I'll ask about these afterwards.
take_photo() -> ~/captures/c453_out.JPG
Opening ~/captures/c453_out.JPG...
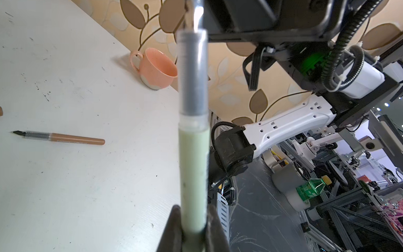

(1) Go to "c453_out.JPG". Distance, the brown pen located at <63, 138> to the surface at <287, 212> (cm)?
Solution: 71.8
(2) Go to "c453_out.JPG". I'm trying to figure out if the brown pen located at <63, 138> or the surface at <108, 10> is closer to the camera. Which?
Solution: brown pen located at <63, 138>
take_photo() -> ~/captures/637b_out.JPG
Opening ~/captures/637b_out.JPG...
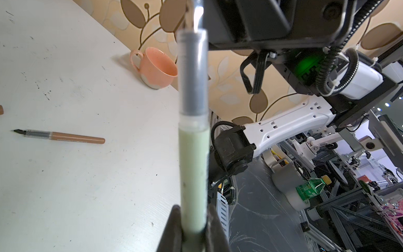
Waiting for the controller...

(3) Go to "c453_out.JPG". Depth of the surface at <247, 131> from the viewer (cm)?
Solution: 39.8
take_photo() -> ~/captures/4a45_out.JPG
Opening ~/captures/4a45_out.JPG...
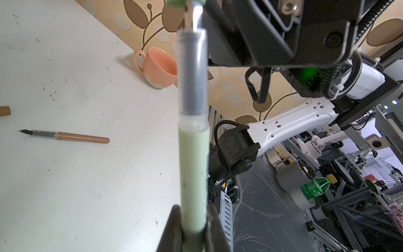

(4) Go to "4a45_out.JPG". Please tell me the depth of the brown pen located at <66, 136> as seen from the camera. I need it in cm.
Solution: 27.8
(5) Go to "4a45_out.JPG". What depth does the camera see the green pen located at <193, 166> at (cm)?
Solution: 6.5
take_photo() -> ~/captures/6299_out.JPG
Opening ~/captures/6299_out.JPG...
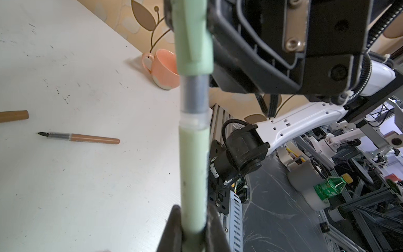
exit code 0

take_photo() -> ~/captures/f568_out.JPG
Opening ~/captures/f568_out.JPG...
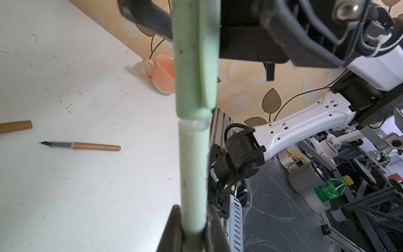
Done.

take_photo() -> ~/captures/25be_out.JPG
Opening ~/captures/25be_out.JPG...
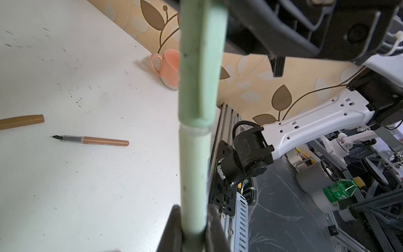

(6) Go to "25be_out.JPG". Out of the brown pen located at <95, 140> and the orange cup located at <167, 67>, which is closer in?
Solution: brown pen
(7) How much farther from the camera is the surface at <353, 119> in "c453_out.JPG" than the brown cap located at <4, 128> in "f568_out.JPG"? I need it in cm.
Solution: 13.4
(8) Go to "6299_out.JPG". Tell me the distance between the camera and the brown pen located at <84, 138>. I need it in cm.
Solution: 29.9
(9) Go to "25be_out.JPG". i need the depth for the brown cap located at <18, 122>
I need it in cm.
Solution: 25.4
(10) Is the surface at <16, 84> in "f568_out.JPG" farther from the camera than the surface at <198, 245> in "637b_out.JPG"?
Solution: yes
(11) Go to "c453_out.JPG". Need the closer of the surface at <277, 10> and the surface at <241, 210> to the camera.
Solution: surface at <277, 10>
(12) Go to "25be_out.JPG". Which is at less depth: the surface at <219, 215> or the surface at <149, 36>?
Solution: surface at <219, 215>
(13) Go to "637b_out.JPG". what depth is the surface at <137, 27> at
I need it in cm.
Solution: 59.6
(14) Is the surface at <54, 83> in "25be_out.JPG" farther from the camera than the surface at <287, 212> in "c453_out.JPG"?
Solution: no
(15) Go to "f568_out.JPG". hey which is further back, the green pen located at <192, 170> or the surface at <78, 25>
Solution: surface at <78, 25>
